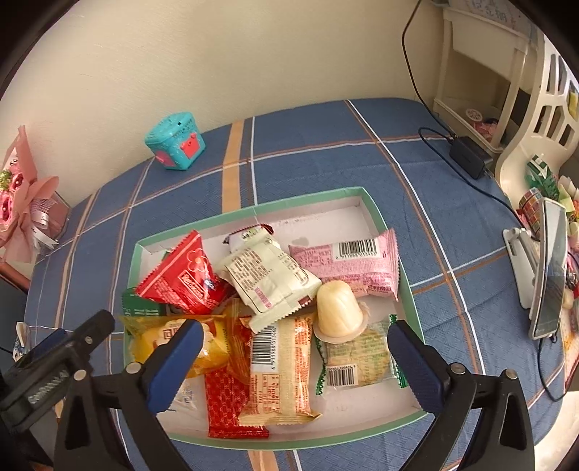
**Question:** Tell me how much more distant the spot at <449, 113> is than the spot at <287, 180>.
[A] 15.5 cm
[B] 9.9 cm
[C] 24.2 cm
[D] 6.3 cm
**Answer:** D

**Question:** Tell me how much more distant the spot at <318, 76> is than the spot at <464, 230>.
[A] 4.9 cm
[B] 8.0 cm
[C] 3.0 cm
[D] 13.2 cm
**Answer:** D

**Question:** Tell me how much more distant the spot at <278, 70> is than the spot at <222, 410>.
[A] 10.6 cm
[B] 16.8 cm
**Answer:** B

